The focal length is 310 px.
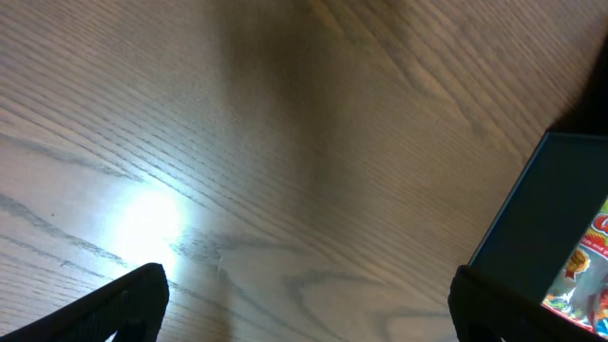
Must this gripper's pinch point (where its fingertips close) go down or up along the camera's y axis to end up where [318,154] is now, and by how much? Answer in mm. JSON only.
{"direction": "up", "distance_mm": 49}

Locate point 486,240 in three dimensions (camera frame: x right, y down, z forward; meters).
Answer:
(0.201, 0.076, 0.341)

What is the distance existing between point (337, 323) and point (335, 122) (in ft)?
0.675

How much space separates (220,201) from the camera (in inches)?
10.20

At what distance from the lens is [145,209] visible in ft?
0.805

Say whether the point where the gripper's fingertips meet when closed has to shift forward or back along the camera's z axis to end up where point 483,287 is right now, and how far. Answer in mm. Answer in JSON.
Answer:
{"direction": "back", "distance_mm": 17}

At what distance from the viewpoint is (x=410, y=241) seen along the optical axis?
12.52 inches

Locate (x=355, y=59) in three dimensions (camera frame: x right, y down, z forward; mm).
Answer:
(42, -96, 262)

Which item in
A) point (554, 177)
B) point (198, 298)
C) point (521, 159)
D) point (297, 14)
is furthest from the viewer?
point (521, 159)

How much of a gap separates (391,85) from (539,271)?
22.2 cm

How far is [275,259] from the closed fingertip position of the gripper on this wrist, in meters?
0.196

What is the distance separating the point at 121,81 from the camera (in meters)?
0.222

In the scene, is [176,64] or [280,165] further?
[280,165]

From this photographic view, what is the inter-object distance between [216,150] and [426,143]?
0.195m

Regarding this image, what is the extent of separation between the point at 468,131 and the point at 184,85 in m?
0.266

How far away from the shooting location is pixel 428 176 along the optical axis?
12.05 inches

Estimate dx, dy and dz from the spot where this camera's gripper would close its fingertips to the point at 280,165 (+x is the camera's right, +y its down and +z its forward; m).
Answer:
(-0.021, -0.039, 0.170)

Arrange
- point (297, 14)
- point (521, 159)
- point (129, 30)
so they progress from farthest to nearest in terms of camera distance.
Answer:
point (521, 159) > point (297, 14) > point (129, 30)

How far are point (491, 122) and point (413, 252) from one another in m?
0.155

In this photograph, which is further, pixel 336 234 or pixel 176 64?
pixel 336 234

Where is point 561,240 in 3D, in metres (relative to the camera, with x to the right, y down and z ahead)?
(0.235, 0.063, 0.280)

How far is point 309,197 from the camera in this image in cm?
27.8

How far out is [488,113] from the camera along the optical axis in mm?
308

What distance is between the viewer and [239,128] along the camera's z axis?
0.250 meters

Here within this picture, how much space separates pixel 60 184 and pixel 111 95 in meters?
0.077

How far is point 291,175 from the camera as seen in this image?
0.884ft

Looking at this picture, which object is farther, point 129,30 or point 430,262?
point 430,262
